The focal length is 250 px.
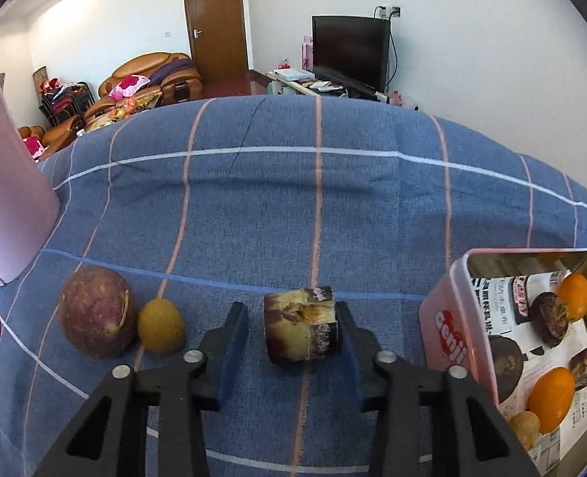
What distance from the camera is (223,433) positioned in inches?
3.31

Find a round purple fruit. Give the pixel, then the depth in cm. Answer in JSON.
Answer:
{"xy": [96, 314], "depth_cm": 8.1}

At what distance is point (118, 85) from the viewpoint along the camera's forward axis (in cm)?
209.9

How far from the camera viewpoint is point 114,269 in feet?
0.461

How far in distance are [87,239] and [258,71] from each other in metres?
3.914

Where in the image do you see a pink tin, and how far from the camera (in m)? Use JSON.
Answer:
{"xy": [444, 330], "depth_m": 0.094}

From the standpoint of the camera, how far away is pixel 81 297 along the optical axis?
0.267 ft

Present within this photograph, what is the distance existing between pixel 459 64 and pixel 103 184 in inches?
51.54

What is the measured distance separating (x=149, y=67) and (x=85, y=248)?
141.91 inches

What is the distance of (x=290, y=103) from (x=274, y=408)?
185mm

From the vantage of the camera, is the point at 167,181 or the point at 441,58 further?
the point at 441,58

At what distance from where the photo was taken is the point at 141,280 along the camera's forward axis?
0.447 ft

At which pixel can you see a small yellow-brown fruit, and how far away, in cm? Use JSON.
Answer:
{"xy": [162, 326], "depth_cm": 10.0}

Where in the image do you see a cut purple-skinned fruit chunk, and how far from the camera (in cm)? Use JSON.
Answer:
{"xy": [300, 326], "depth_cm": 9.4}

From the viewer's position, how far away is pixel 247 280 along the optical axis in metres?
0.138

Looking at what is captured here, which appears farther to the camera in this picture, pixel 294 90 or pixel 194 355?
pixel 294 90

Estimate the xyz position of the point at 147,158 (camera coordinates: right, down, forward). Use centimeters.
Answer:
(-11.3, -6.3, 16.3)

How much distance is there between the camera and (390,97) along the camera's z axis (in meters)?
1.104

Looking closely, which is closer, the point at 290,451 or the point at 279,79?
the point at 290,451

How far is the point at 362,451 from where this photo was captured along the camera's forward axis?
78 mm

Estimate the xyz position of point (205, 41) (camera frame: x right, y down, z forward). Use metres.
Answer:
(-1.295, -2.992, 2.715)
